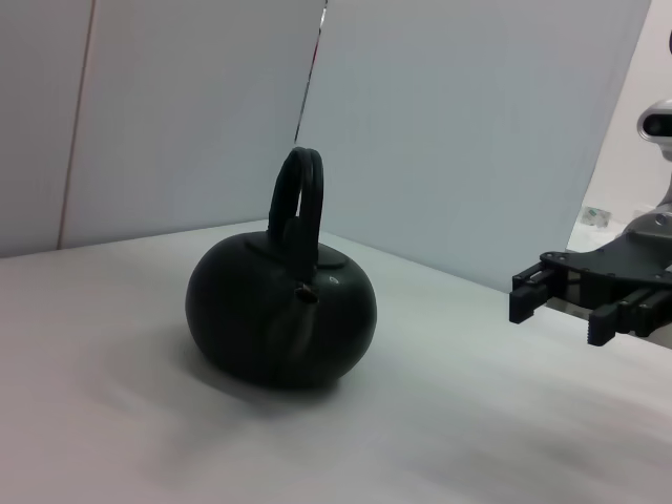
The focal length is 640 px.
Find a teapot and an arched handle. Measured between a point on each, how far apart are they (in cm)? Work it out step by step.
Teapot: pixel (280, 305), depth ≈ 38.1 cm
Arched handle: pixel (295, 233), depth ≈ 39.3 cm
Offset in the image plane ≈ 4.4 cm
Depth offset = 39.3 − 38.1 = 1.2 cm
Distance = √(offset in the image plane² + depth offset²) = √(4.4² + 1.2²) = 4.6 cm
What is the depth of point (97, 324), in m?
0.46
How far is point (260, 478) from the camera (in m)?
0.33
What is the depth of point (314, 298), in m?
0.34
